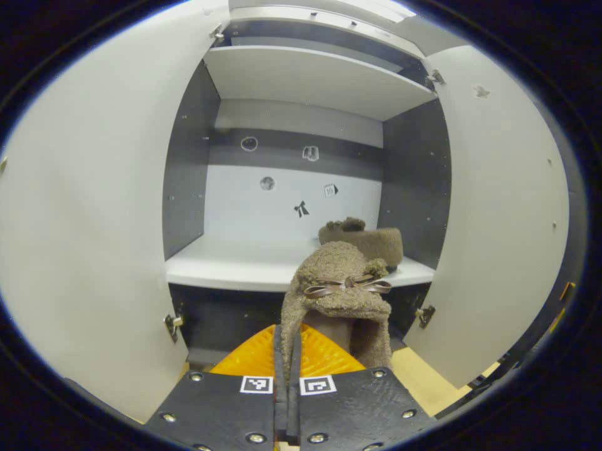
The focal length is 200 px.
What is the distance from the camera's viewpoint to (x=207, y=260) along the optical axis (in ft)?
0.940

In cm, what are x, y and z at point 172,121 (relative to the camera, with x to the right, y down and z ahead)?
(-16.7, -16.1, 19.4)

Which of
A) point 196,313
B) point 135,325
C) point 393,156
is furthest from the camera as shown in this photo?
point 393,156

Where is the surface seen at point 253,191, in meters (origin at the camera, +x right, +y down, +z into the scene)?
(-0.122, -0.100, 0.502)

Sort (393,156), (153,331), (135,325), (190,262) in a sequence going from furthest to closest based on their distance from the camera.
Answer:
(393,156) > (190,262) > (153,331) > (135,325)

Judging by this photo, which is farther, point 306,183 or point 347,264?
point 306,183

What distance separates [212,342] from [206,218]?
34.8 cm

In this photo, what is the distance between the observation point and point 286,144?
497 mm

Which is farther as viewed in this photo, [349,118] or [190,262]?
[349,118]

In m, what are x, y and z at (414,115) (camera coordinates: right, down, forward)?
(0.305, -0.323, 0.386)

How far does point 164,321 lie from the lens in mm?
184

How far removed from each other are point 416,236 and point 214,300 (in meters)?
0.523

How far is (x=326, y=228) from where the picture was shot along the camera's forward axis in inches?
17.56

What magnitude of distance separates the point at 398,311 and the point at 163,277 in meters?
0.488

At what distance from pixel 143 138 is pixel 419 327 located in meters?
0.574

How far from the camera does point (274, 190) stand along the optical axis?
51.4 centimetres

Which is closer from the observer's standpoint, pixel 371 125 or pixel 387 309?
pixel 387 309

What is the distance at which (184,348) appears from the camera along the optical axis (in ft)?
0.745

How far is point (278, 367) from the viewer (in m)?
0.080

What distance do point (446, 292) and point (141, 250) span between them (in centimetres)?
47.7

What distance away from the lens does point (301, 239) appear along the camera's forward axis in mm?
554

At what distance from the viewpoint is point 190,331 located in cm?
28.4

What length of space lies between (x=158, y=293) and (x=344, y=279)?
21.9 centimetres
